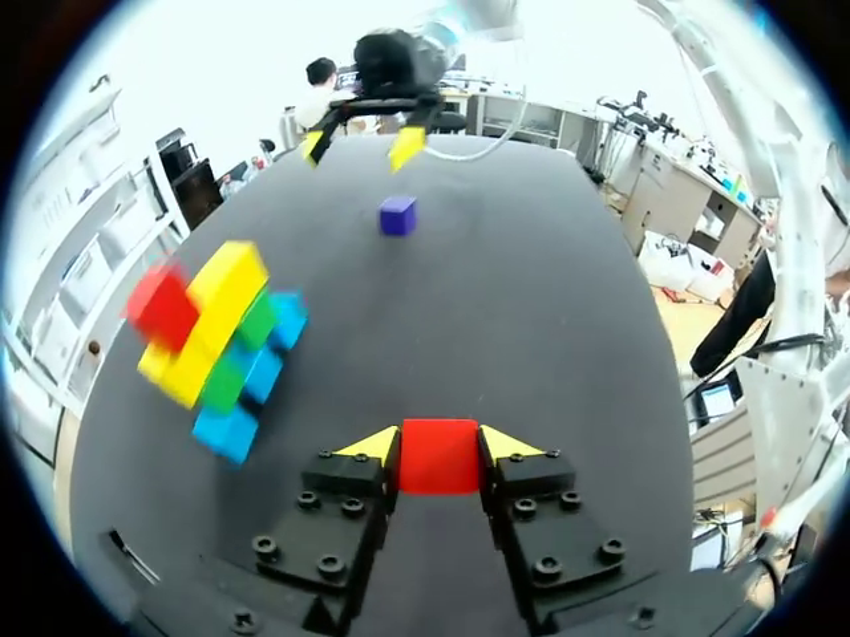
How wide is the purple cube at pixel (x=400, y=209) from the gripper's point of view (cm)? 3.5 cm.
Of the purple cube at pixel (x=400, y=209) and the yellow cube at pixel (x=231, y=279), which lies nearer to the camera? The yellow cube.
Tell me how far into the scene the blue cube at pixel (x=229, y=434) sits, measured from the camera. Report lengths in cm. 12.6 cm.
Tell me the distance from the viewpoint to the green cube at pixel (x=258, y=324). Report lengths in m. 0.153 m.
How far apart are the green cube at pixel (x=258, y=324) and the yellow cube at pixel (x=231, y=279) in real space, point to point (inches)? 1.5 in.
